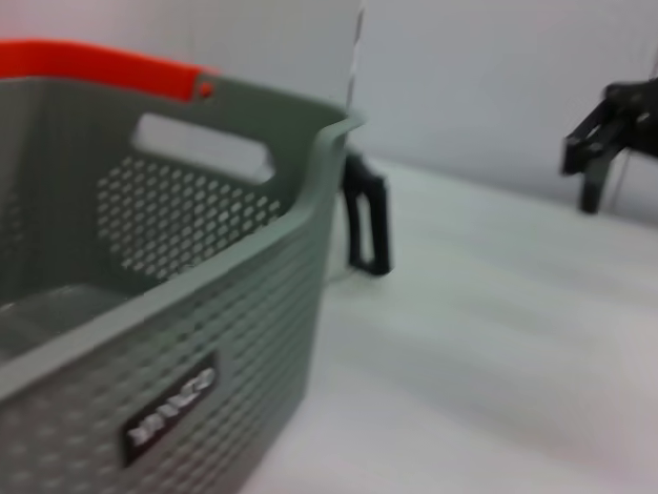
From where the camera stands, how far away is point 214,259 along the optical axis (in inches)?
9.73

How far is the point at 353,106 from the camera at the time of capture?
934 millimetres

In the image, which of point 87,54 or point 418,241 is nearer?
point 87,54

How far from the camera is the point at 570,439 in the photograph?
0.41 m

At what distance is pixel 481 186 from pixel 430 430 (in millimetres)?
533

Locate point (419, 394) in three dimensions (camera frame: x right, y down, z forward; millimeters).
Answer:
(62, 101, 437)

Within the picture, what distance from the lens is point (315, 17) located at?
83.7cm

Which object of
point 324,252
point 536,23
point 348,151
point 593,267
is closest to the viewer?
point 324,252

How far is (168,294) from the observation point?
218mm

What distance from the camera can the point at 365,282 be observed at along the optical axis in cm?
57.8

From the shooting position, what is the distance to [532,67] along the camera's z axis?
0.82 metres

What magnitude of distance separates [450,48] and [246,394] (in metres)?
0.67

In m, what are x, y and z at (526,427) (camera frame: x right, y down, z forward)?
(0.128, 0.118, 0.421)

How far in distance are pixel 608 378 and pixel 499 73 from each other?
483 millimetres

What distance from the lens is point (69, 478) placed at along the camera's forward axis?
20.8 centimetres

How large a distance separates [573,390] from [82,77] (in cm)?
40.4

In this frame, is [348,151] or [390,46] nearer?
[348,151]

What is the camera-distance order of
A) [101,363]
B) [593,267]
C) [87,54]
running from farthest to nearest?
[593,267], [87,54], [101,363]

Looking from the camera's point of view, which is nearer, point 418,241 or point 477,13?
point 418,241

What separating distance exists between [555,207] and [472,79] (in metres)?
0.20

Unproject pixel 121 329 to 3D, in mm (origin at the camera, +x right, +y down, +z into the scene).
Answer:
(-64, 26, 198)

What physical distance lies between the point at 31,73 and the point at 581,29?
637mm

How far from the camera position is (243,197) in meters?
0.42
